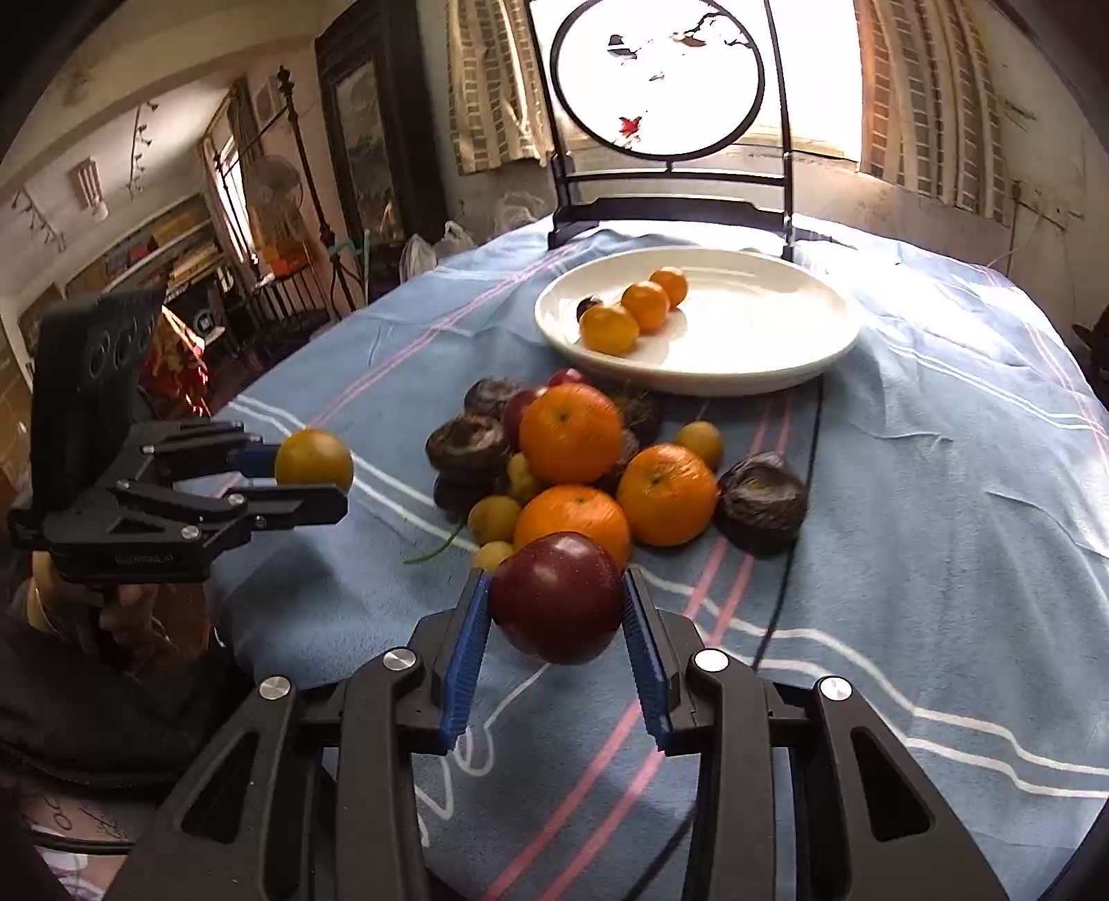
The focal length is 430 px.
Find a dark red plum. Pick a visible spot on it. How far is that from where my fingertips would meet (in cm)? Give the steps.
Where the fingertips would meet: pixel (561, 589), depth ≈ 12.9 cm
Dark red plum: pixel (559, 597), depth ≈ 10.6 cm
Ahead = object depth - fingertip depth = 10.6 - 12.9 = -2.3 cm
Right of the fingertips ≈ -0.1 cm
Down from the fingertips ≈ -0.5 cm
Straight-line distance = √(ahead² + right² + down²) = √((-2.3)² + (-0.1)² + (-0.5)²) = 2.4 cm
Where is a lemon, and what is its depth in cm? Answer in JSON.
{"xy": [314, 459], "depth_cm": 16.2}
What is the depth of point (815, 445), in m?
0.20
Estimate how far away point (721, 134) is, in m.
0.41
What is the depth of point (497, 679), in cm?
13.9
